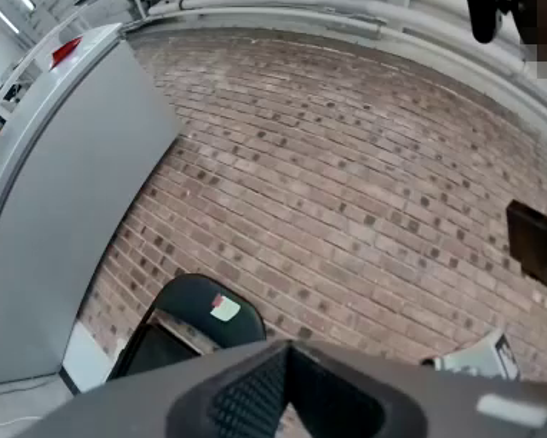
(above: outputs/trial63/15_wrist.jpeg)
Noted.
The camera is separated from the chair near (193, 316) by 71.1 cm.
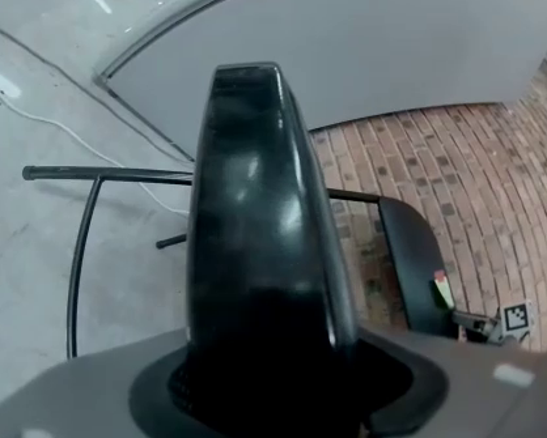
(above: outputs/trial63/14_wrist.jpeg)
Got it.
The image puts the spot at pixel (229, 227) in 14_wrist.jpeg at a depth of 8.9 cm.
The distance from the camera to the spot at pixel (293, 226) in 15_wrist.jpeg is 80.7 cm.
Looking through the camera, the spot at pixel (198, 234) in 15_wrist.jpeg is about 86.6 cm away.
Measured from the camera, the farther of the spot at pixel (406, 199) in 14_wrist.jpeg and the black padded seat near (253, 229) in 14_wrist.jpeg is the spot at pixel (406, 199) in 14_wrist.jpeg.
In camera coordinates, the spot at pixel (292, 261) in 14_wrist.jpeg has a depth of 8.2 cm.
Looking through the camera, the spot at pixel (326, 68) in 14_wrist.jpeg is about 46.6 cm away.
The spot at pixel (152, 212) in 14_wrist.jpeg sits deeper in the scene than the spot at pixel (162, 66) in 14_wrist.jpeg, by 15.7 cm.
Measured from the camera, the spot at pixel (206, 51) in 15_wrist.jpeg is 134.4 cm away.
